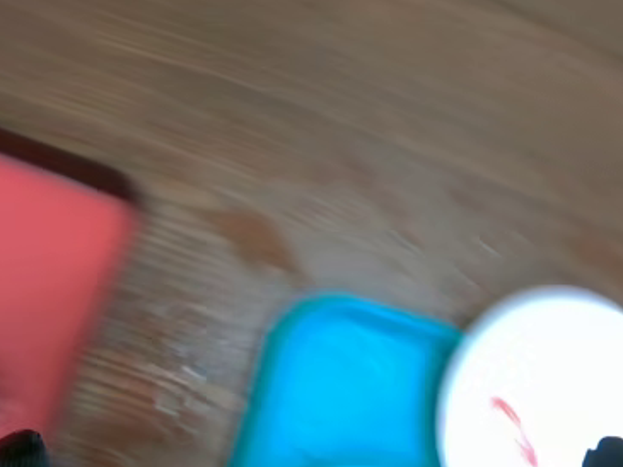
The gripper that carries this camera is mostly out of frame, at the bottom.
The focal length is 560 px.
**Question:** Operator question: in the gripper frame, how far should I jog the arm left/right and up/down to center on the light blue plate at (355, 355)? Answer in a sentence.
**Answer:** The alignment correction needed for the light blue plate at (355, 355) in the end effector's frame is 2.6 centimeters right and 15.0 centimeters down.

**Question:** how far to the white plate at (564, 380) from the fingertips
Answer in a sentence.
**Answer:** The white plate at (564, 380) is 35.8 centimeters away.

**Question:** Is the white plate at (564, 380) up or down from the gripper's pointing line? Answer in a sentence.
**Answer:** To aim directly at the white plate at (564, 380), the end effector must shift, in its own frame, down.

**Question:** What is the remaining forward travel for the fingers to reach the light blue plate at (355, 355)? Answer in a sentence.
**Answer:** The light blue plate at (355, 355) is 24.4 centimeters ahead.

